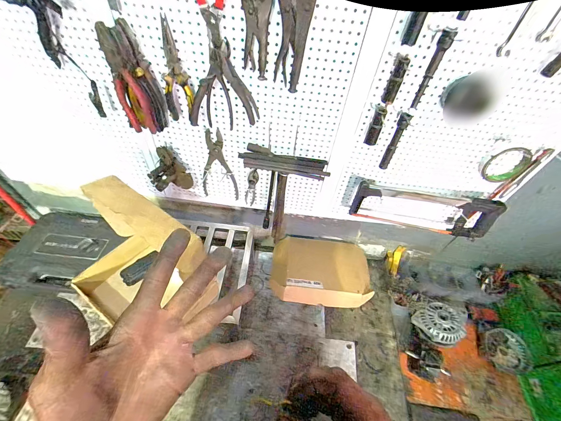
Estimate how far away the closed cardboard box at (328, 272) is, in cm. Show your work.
Opposite edges: (270, 279), (374, 291)
Real size parallel to the image plane ≈ 38.2 cm
Apparent size = √((374 − 270)² + (291 − 279)²) = 105 px
Focal length ≈ 260 px
Distance from the camera = focal length × real size ÷ apparent size = 260 × 38.2 ÷ 105 = 94.6 cm
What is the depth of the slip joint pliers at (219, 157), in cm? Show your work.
Opposite edges: (207, 128), (238, 199)
Real size parallel to the image plane ≈ 21.3 cm
Apparent size = √((238 − 207)² + (199 − 128)²) = 77 px
Distance from the camera = focal length × real size ÷ apparent size = 260 × 21.3 ÷ 77 = 71.9 cm
